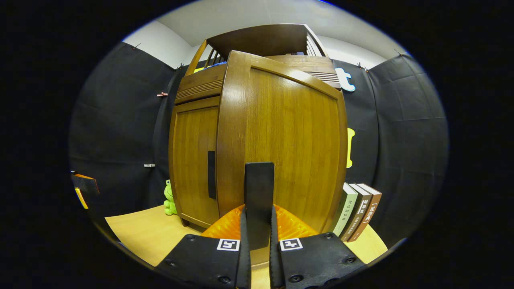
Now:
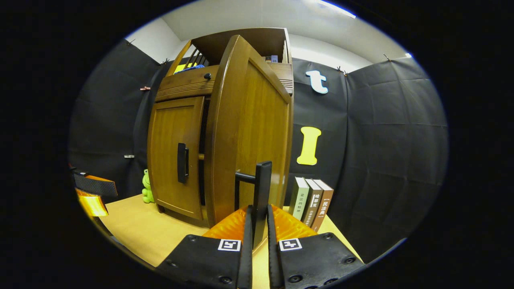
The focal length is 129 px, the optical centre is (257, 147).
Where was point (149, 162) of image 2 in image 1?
[171, 171]
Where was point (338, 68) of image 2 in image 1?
[358, 64]
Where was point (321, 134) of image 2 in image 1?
[354, 134]
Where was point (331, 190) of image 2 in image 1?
[379, 194]
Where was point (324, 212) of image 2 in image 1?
[369, 218]
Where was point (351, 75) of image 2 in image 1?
[373, 71]
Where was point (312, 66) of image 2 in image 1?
[334, 64]
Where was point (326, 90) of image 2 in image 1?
[353, 87]
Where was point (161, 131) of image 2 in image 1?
[185, 137]
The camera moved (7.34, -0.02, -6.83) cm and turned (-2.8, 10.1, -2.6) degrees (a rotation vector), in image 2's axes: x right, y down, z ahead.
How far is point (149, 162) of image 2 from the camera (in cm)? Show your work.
Match in image 1: (171, 171)
Lens distortion: too large to triangulate
Estimated depth: about 40.8 cm
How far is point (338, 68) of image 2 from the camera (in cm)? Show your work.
Match in image 1: (358, 64)
Lens distortion: too large to triangulate
Estimated depth: about 87.4 cm
